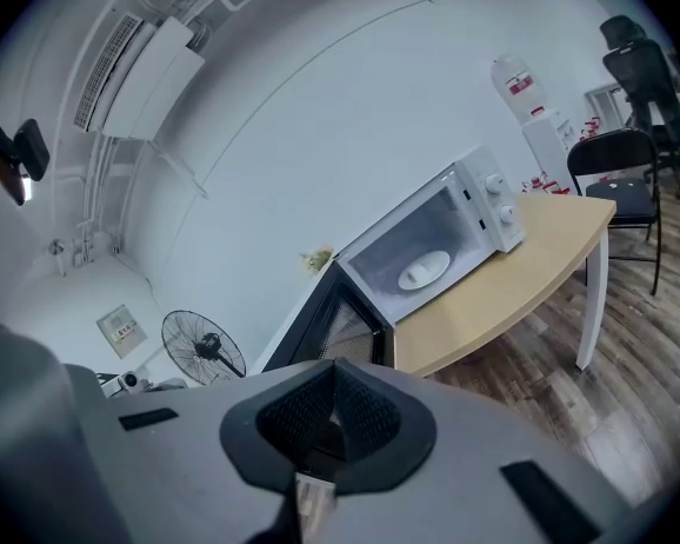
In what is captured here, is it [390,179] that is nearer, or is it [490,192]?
[490,192]

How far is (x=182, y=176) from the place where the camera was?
118.5 cm

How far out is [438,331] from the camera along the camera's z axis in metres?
0.34

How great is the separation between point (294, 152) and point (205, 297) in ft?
5.50

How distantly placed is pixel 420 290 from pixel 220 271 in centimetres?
168.5

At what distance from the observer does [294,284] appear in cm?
140.3

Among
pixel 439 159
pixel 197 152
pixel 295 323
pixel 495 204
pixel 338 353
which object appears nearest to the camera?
pixel 295 323

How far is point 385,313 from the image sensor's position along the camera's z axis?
42.6 cm

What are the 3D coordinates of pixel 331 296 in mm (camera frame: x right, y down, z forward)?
(-15, 41, 295)

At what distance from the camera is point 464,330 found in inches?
11.47

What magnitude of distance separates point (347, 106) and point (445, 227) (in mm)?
1058

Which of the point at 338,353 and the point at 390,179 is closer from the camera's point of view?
the point at 338,353

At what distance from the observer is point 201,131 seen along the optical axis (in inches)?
40.42

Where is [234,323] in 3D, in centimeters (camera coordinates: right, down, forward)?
(-111.2, 54.6, 167.5)

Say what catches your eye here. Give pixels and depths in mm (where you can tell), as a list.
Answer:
- floor fan [205, 349]
- microwave [465, 221]: 348 mm
- plate [424, 271]: 432 mm

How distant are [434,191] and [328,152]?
0.96 m

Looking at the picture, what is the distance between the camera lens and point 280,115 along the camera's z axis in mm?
959

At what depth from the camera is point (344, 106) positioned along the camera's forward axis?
0.89 meters
